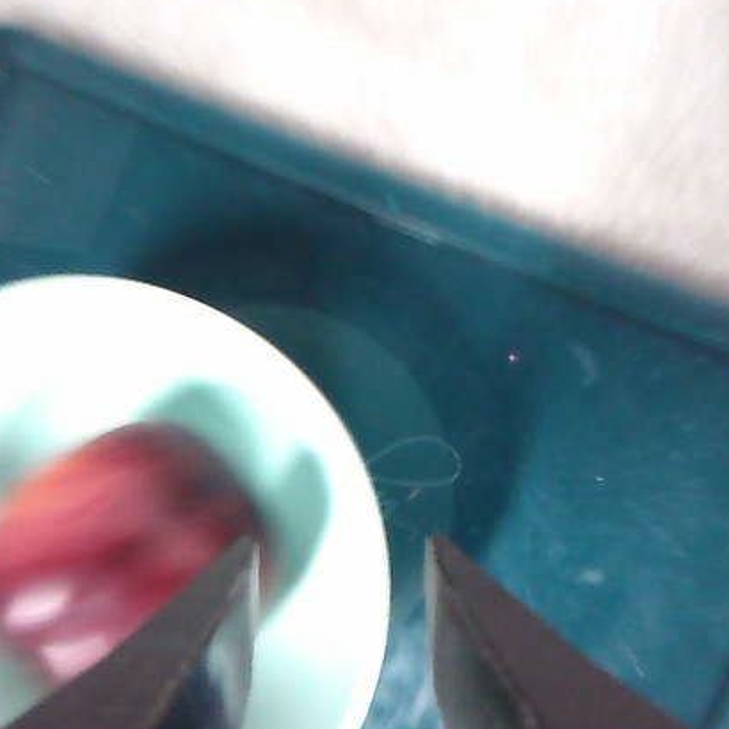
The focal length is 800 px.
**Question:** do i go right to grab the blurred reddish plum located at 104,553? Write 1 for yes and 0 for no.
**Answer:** 0

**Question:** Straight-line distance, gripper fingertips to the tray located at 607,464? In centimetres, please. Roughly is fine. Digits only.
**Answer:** 9

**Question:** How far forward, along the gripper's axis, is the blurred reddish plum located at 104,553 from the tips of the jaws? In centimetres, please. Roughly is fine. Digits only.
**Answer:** 4

